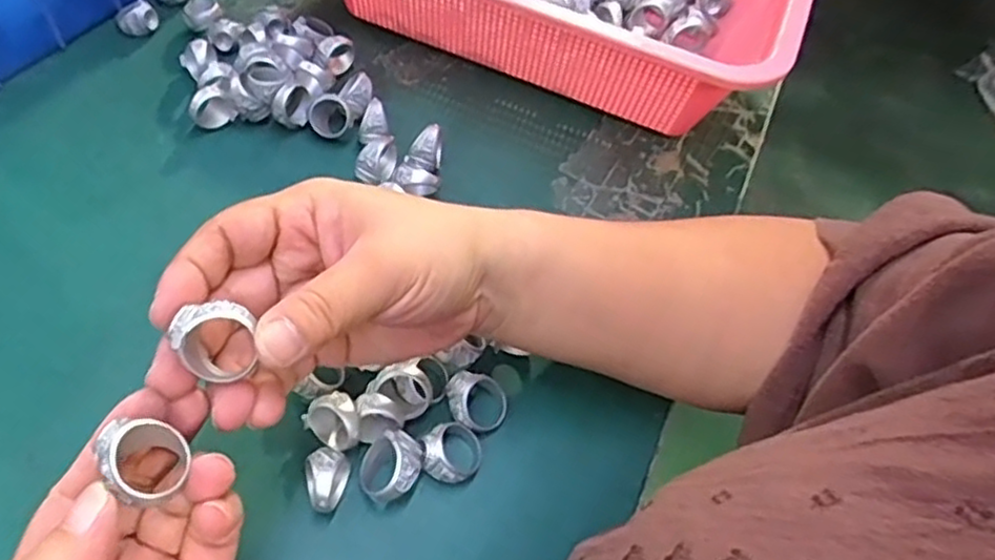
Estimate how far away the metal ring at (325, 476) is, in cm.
30.4
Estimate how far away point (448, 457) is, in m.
0.309
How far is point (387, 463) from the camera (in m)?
0.297
